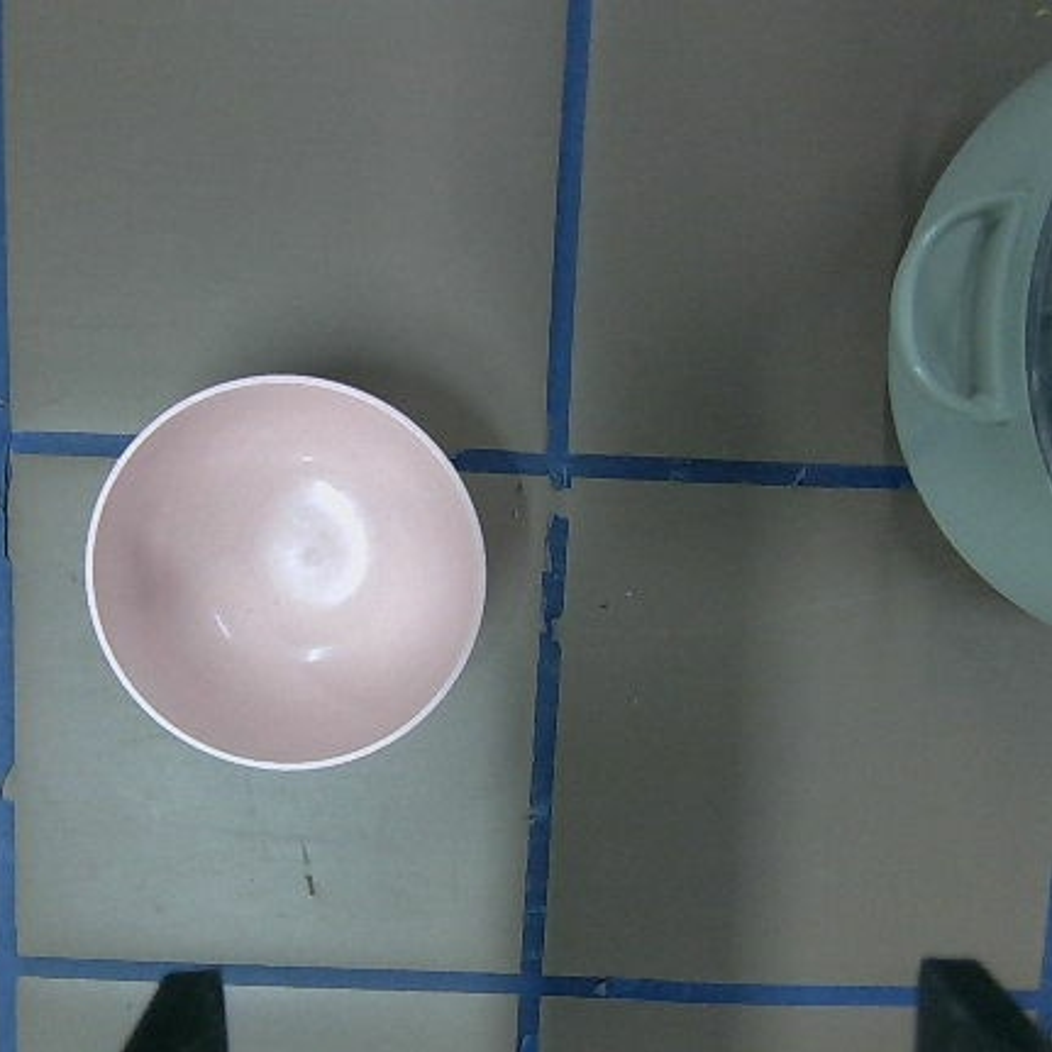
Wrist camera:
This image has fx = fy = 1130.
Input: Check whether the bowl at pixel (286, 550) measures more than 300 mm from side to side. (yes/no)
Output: No
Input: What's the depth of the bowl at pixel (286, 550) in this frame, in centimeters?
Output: 48.4
